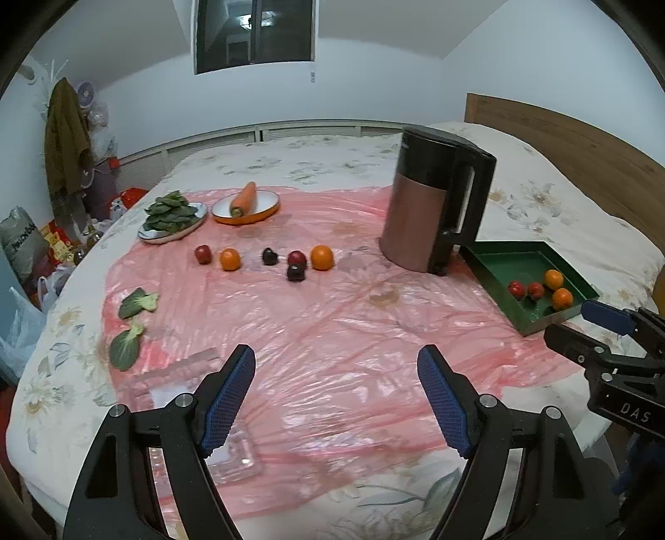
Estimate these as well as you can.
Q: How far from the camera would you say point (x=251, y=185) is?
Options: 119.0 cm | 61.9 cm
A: 61.9 cm
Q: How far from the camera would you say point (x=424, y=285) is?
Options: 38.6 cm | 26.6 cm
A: 38.6 cm
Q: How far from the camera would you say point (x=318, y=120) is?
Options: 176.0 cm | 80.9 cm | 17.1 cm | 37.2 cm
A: 176.0 cm
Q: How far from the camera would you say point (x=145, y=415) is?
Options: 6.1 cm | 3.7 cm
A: 6.1 cm
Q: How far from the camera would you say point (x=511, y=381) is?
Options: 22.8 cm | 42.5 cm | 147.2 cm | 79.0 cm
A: 22.8 cm
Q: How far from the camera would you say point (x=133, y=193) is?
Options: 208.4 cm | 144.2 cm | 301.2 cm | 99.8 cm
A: 144.2 cm
